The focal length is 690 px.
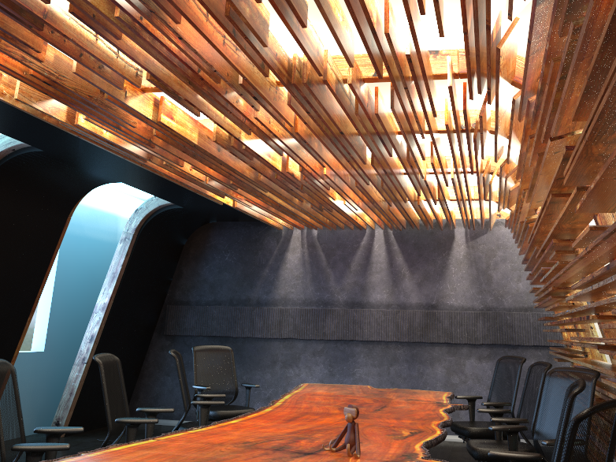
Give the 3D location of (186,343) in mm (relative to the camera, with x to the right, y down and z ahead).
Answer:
(-1886, 1704, 11408)

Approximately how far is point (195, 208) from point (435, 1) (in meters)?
7.39

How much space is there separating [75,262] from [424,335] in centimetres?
532

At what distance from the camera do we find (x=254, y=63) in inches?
156

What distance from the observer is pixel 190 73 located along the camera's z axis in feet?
13.9

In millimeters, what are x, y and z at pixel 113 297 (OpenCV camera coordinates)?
(-2688, 888, 10095)

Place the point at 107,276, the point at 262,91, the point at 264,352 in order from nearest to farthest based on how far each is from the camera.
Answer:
1. the point at 262,91
2. the point at 107,276
3. the point at 264,352

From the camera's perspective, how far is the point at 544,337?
33.0 feet

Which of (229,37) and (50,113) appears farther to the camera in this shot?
(50,113)

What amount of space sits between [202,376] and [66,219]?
243cm

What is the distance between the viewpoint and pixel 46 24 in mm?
3713

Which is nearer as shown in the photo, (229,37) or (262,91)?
(229,37)

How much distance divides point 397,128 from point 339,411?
235 centimetres

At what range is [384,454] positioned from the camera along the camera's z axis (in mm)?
3950

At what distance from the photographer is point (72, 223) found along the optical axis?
10.7m

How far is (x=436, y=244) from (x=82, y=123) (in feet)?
21.1

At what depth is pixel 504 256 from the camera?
10.4 meters

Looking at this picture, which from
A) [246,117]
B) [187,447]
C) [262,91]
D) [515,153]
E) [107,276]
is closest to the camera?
[187,447]

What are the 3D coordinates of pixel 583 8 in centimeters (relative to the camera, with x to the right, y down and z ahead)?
(106, -84, 251)

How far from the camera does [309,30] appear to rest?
3.79m

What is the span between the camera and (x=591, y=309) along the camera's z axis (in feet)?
15.0

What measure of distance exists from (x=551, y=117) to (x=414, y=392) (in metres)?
4.84

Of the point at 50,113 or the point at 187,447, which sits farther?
the point at 50,113
